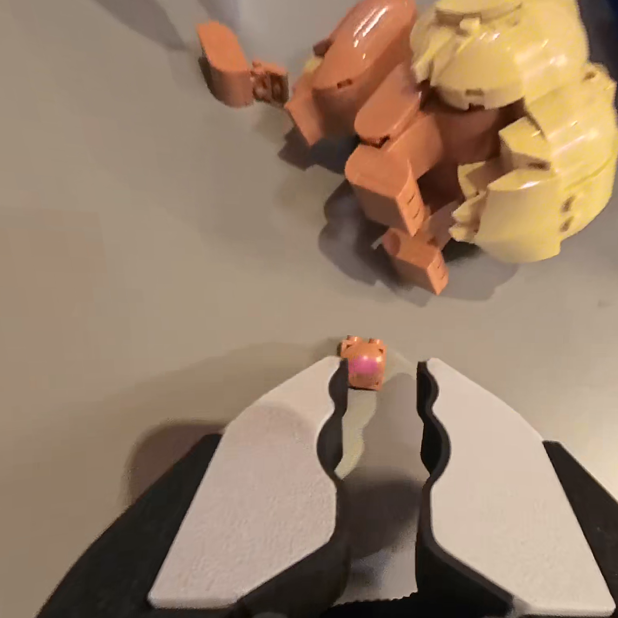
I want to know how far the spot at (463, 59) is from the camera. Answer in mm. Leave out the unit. 119
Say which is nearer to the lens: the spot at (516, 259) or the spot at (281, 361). spot at (516, 259)
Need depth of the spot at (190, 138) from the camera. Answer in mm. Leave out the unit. 197
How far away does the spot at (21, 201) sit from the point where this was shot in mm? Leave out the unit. 184
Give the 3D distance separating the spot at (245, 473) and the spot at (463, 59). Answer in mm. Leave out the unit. 114
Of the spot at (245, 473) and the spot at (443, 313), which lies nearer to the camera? spot at (245, 473)
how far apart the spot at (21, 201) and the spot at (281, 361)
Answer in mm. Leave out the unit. 107
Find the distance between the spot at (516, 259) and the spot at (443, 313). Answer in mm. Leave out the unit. 39
